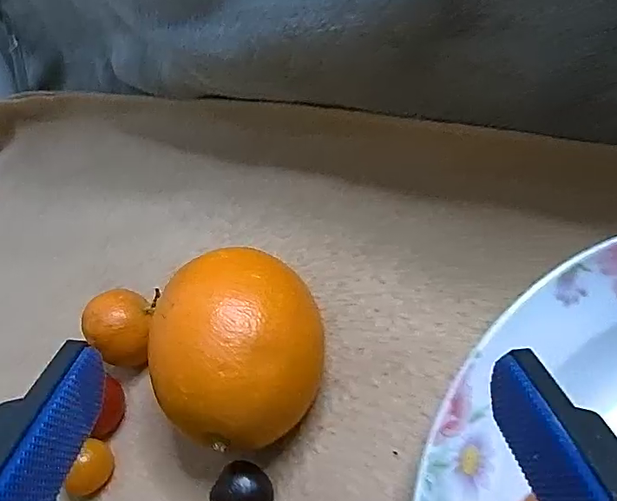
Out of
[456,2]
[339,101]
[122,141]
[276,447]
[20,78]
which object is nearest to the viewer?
[456,2]

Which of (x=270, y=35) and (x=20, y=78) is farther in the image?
(x=20, y=78)

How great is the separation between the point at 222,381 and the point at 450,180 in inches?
5.14

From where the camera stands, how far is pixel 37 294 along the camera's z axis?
28.7cm

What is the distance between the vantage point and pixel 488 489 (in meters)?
0.148

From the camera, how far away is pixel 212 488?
7.14 inches

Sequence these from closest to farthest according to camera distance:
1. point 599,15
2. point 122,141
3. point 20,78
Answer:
point 599,15, point 122,141, point 20,78

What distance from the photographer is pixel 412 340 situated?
0.200m

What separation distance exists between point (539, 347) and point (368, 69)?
0.409 ft

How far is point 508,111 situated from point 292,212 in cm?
11.0

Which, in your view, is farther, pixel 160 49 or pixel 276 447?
pixel 160 49

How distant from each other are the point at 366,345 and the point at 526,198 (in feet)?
0.291

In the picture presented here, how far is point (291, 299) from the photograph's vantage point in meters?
0.181

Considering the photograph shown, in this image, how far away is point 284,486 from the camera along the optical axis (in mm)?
188

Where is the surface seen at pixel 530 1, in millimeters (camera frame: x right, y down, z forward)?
(72, -78, 148)

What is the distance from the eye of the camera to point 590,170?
0.628 ft

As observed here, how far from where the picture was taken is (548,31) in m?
0.154

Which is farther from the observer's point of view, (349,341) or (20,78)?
(20,78)

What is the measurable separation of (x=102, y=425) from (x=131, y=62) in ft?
0.702

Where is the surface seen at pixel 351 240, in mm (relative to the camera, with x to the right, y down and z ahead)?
(19, -4, 233)

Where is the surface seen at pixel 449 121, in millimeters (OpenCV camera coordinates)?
(61, -55, 220)

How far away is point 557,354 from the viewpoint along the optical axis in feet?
0.531

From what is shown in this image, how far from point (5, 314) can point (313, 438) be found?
0.209m
